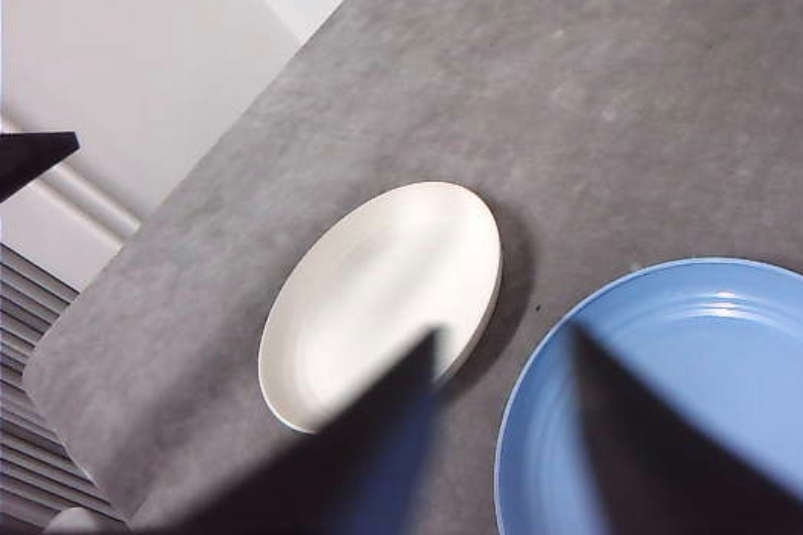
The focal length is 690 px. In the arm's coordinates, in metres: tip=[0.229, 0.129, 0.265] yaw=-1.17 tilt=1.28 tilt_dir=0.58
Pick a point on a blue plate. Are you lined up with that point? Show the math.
Blue plate: pixel (770, 363)
Where the gripper would land if lowered straight down: below the image
Offset right in the image ≈ 0.022 m
Offset up in the image ≈ 0.126 m
Image right, in the arm's axes = (cos(yaw), sin(yaw)) = (cos(-1.17), sin(-1.17)) = (0.390, -0.921)
Image up, in the arm's axes = (-sin(yaw), cos(yaw)) = (0.921, 0.390)
Move = offset right * image right + offset up * image up = 0.022 * (0.390, -0.921) + 0.126 * (0.921, 0.390) = (0.125, 0.029) m
Target = tip + move = (0.229, 0.129) + (0.125, 0.029) = (0.354, 0.158) m
Length of the move = sqrt(0.125^2 + 0.029^2) = 0.128 m
Lined up (within 0.02 m)? 0.128 >= 0.02, so no
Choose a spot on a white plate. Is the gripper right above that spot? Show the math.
White plate: pixel (406, 265)
Where the gripper would land if lowered straight down: below the image
Offset right in the image ≈ -0.203 m
Offset up in the image ≈ 0.275 m
Image right, in the arm's axes = (cos(yaw), sin(yaw)) = (cos(-1.17), sin(-1.17)) = (0.390, -0.921)
Image up, in the arm's axes = (-sin(yaw), cos(yaw)) = (0.921, 0.390)
Move = offset right * image right + offset up * image up = -0.203 * (0.390, -0.921) + 0.275 * (0.921, 0.390) = (0.174, 0.294) m
Target = tip + move = (0.229, 0.129) + (0.174, 0.294) = (0.403, 0.423) m
Length of the move = sqrt(0.174^2 + 0.294^2) = 0.342 m
Lined up (within 0.02 m)? 0.342 >= 0.02, so no
